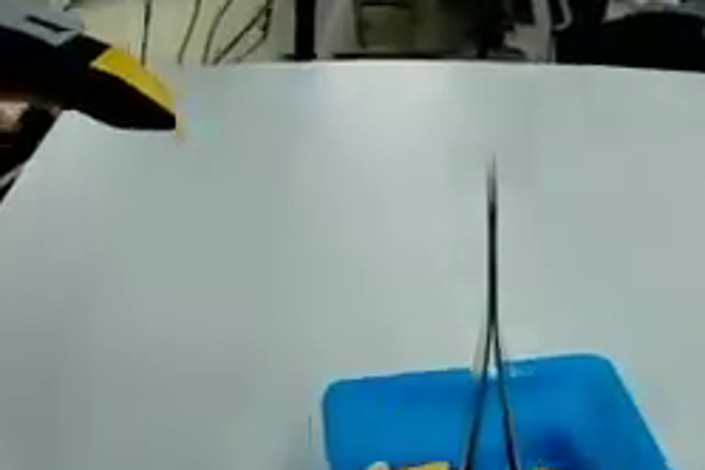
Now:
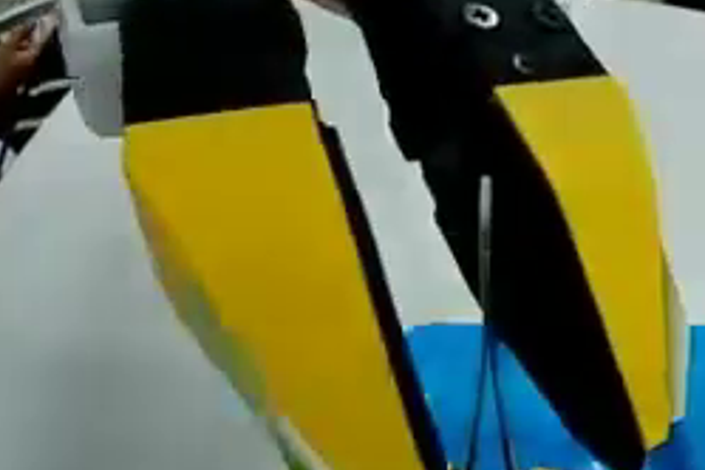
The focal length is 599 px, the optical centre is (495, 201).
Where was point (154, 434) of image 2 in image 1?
out of view
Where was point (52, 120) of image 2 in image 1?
out of view
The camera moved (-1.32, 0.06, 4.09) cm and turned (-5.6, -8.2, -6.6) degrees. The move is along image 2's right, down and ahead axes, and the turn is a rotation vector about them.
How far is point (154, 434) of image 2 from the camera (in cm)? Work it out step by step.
In image 1: out of view, so can't triangulate
Estimated depth ≈ 18.8 cm
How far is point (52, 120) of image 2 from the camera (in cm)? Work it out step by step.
In image 1: out of view, so can't triangulate
Estimated depth ≈ 32.8 cm
